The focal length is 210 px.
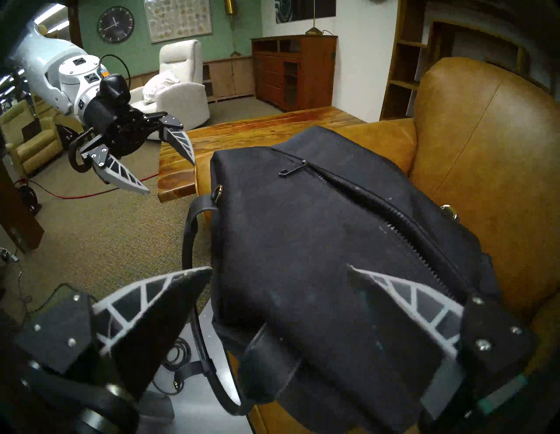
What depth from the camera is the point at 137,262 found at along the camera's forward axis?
1093 millimetres

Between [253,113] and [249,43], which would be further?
[249,43]

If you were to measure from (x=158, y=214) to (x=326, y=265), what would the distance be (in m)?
1.490

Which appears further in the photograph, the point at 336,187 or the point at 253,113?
the point at 253,113

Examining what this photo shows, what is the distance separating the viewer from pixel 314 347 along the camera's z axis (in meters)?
0.135

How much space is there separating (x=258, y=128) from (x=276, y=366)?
1.202m

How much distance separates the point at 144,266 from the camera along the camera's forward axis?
3.511 feet

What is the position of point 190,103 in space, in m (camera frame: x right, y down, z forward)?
(-0.954, -1.198, 2.226)

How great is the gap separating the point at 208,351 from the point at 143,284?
791mm

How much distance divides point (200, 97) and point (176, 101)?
35.1 cm

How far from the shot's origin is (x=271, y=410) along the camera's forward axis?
11.21 inches

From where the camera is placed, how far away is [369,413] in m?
0.116

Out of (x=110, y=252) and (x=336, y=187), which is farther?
(x=110, y=252)

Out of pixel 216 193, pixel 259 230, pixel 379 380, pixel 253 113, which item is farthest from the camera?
pixel 253 113

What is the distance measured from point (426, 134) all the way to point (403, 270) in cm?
58.9

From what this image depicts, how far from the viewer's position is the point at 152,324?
0.218 ft

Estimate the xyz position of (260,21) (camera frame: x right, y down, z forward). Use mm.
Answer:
(-289, -3412, 3337)

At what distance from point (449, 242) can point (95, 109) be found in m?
0.454

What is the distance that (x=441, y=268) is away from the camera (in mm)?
150

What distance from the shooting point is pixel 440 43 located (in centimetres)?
102.9

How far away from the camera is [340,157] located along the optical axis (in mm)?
266

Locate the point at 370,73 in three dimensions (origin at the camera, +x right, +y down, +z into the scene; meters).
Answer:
(0.887, -1.317, 1.855)

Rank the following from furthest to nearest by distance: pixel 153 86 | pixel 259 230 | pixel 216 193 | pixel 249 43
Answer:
pixel 249 43 → pixel 153 86 → pixel 216 193 → pixel 259 230
